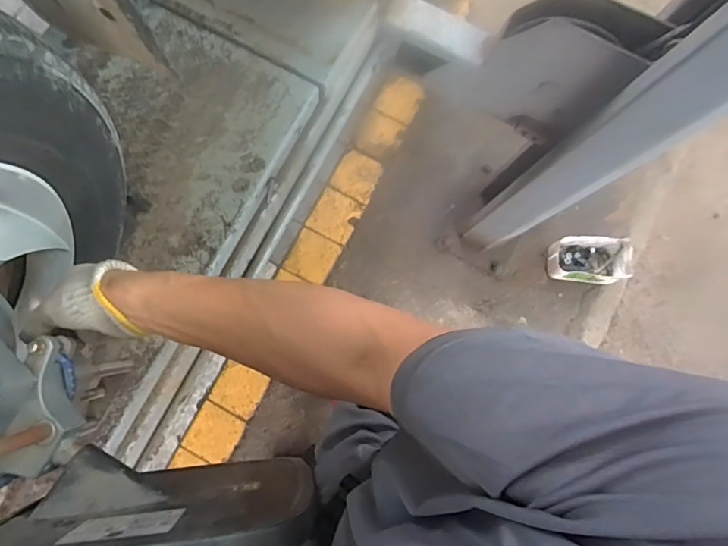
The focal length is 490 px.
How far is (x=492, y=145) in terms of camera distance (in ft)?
5.380

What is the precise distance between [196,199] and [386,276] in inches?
34.50

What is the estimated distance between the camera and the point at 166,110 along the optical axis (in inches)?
31.57

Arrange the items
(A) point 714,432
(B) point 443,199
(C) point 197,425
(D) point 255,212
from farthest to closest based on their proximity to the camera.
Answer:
(B) point 443,199 > (C) point 197,425 > (D) point 255,212 > (A) point 714,432

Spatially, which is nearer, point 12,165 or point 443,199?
point 12,165

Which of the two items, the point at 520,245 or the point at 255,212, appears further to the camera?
the point at 520,245

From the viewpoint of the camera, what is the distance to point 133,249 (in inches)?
29.78

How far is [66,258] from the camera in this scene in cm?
58.7

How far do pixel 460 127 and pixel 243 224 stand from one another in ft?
3.376

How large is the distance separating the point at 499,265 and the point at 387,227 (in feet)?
1.210

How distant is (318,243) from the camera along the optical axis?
5.101ft

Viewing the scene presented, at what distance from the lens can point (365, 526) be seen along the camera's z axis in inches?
14.86

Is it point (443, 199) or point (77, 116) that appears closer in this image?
point (77, 116)

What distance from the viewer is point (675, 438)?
217 mm

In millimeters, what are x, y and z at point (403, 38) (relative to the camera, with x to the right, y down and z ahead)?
(73, -463, 984)

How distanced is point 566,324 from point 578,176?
643mm

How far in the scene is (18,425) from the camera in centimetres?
39.6

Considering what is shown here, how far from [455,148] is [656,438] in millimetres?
1514

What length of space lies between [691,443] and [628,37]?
2.595ft

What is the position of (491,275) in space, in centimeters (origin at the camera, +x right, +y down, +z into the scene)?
(38.6, 0.7, 158.5)

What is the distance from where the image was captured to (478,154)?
1.662 meters

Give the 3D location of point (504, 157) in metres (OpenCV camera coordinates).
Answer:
(0.440, -0.371, 1.642)

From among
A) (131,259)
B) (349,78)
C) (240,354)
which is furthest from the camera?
(349,78)
